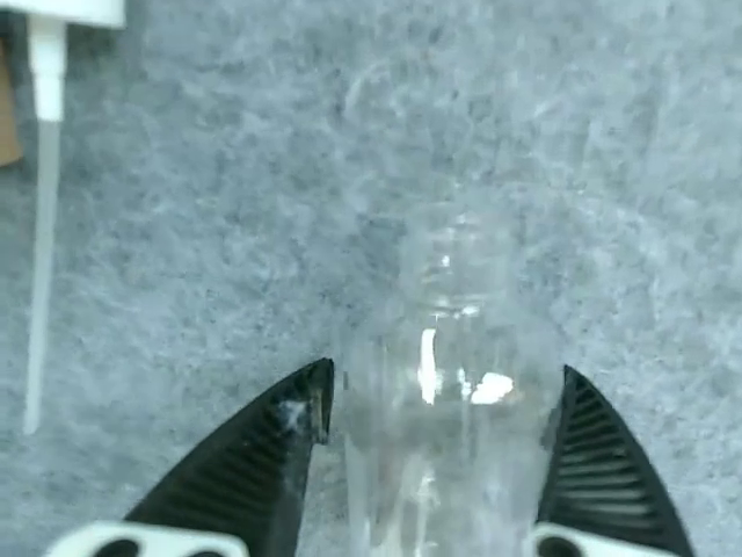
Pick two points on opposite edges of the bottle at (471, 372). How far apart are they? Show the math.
Actual span ≈ 4.9 cm
Endpoints: (344, 372), (561, 372)
Apparent span = 561 − 344 = 217 px
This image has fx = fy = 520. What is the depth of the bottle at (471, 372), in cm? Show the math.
Depth = focal length × actual span ÷ apparent span = 520 × 4.9 ÷ 217 = 11.7 cm
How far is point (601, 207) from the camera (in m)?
0.11
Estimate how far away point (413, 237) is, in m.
0.11
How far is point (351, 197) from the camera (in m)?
0.11
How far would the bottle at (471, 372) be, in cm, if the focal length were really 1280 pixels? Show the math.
Depth = focal length × actual span ÷ apparent span = 1280 × 4.9 ÷ 217 = 28.9 cm
